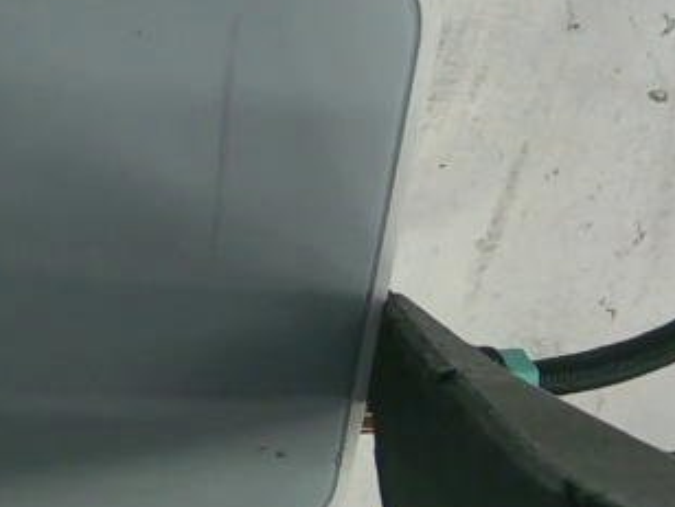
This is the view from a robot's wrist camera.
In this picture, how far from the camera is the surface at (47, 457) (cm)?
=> around 13.7 centimetres
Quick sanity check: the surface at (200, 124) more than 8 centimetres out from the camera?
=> yes
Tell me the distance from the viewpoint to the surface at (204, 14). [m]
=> around 0.106 metres
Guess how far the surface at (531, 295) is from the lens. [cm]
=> around 32.5 centimetres
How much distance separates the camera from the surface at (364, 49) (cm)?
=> around 11.5 centimetres
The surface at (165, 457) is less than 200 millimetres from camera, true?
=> yes
